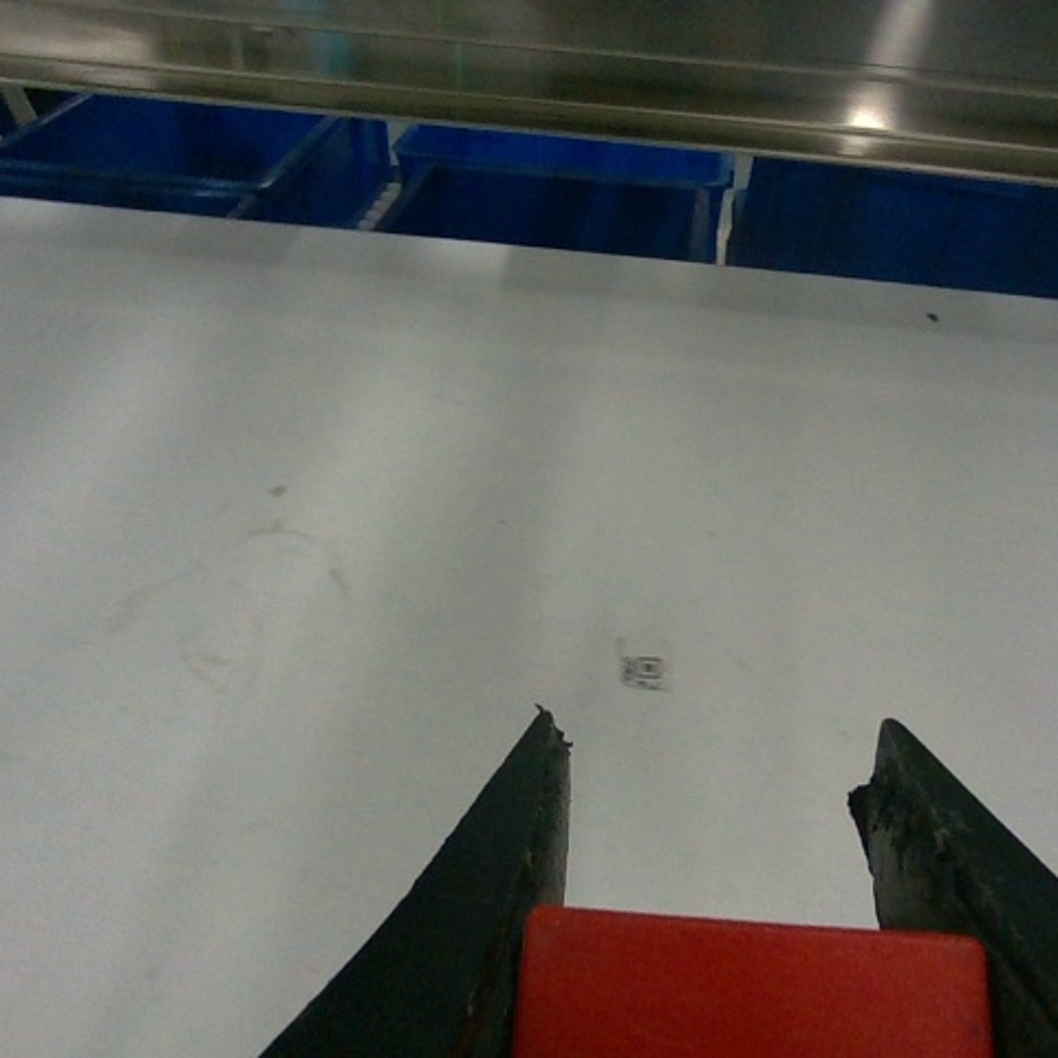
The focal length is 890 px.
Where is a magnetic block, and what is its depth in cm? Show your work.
Position in the image: (750, 992)
Endpoints: (519, 983), (986, 983)
Span in the image = 986 − 519 = 467 px
Physical span ≈ 3.6 cm
Distance from the camera = focal length × physical span ÷ span in the image = 890 × 3.6 ÷ 467 = 6.9 cm
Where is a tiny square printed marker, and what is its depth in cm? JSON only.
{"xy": [644, 664], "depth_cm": 30.5}
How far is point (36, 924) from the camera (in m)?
0.244
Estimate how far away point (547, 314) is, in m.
0.417
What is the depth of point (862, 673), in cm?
30.7
